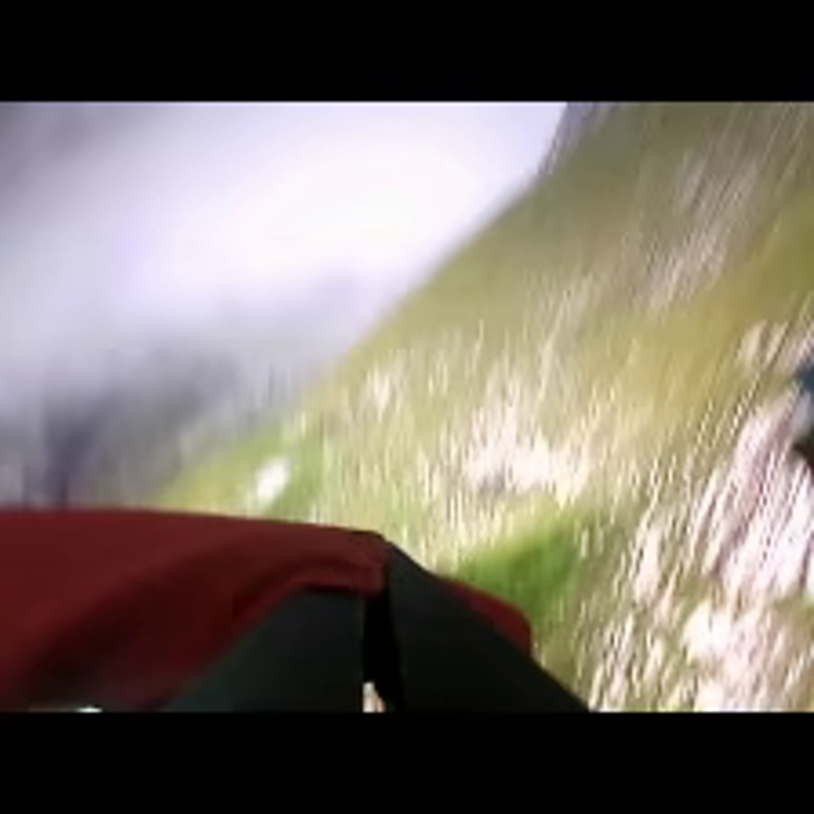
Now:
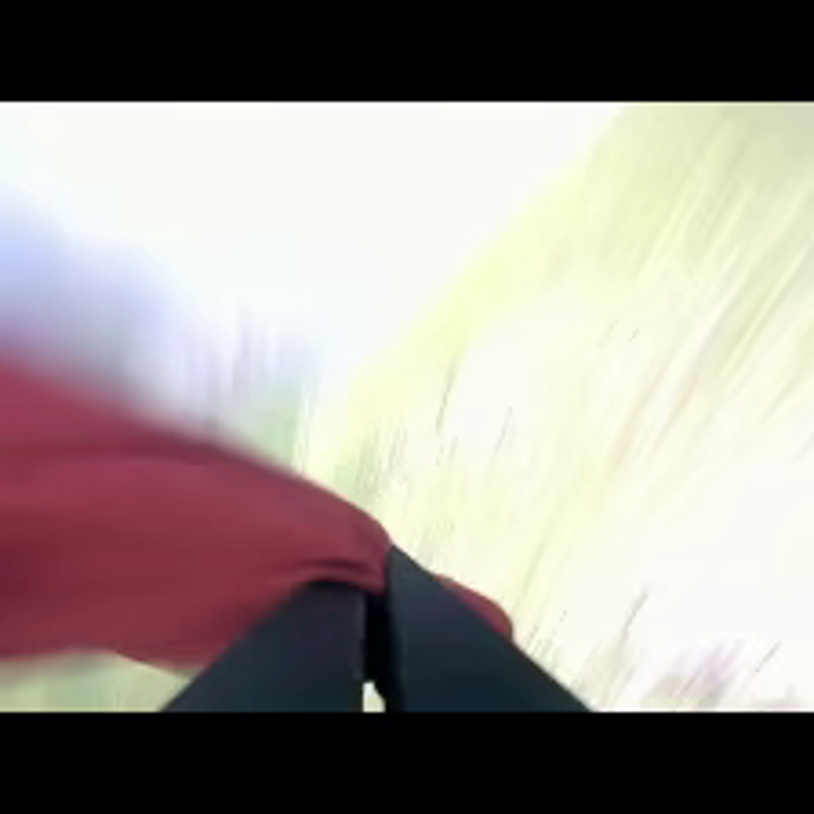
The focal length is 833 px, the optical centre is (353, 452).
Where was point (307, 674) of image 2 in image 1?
on the gripper
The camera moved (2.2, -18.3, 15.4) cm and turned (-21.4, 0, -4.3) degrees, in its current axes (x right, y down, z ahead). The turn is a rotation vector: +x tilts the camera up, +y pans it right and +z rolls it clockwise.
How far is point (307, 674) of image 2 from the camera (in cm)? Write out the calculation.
Same point in image 1: it moves with the camera, so can't triangulate
Estimated depth ≈ 10.6 cm
